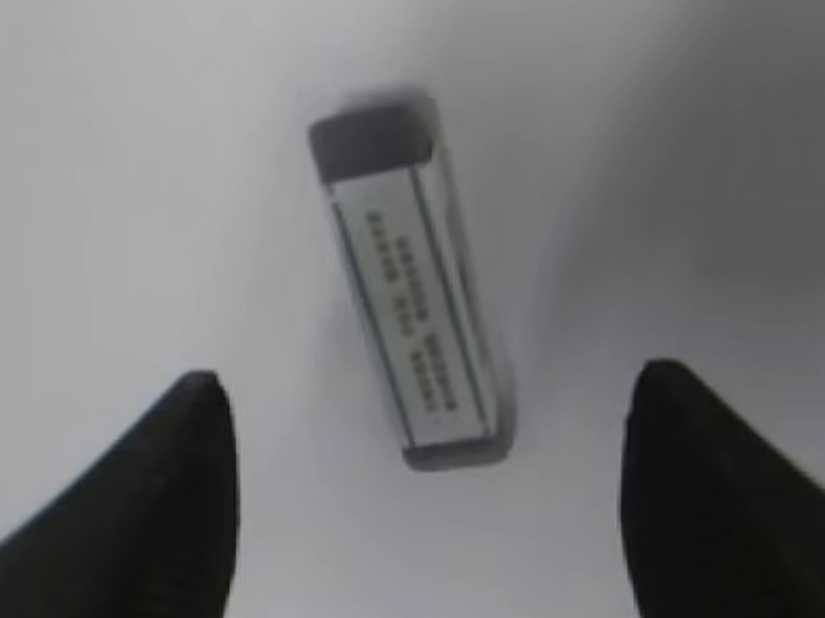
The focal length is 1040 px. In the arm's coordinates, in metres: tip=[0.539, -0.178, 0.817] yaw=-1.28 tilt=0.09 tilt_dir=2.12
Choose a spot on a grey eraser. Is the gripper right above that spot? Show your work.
Grey eraser: at (407, 292)
Spot straight below the gripper: (446, 318)
Offset right in the picture ≈ -0.005 m
Offset up in the picture ≈ 0.004 m
Picture right, in the arm's axes = (cos(yaw), sin(yaw)) = (cos(-1.28), sin(-1.28)) = (0.287, -0.958)
Picture up, in the arm's axes = (-sin(yaw), cos(yaw)) = (0.958, 0.287)
Move = offset right * picture right + offset up * picture up = -0.005 * (0.287, -0.958) + 0.004 * (0.958, 0.287) = (0.002, 0.006) m
Goal = tip + move = (0.539, -0.178) + (0.002, 0.006) = (0.541, -0.172) m
Distance to move = sqrt(0.002^2 + 0.006^2) = 0.006 m
Lined up (within 0.02 m)? 0.006 < 0.02, so yes
